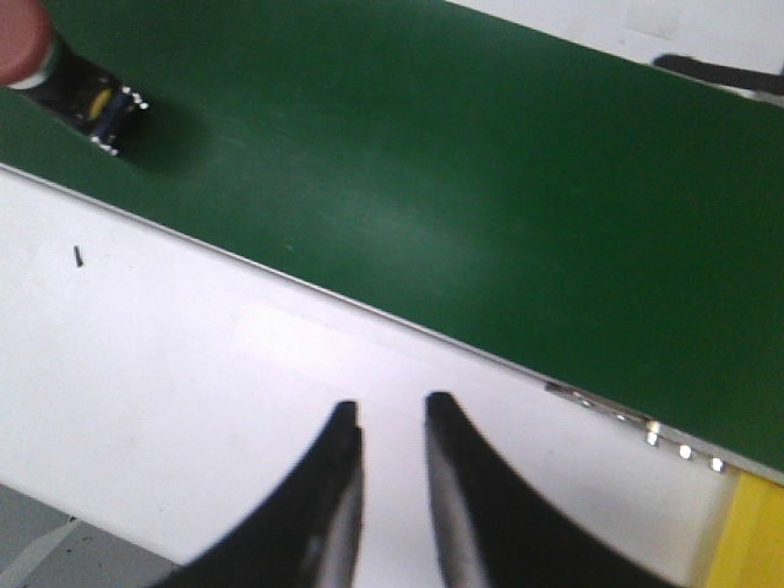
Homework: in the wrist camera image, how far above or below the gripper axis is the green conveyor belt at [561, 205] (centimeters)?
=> 0.8 up
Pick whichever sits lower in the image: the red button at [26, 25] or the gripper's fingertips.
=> the gripper's fingertips
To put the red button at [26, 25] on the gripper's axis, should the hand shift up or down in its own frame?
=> up
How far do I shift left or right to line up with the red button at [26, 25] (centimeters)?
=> 13.0 to the left
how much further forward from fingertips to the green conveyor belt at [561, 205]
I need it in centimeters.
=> 16.5
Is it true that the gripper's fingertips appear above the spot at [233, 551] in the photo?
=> yes
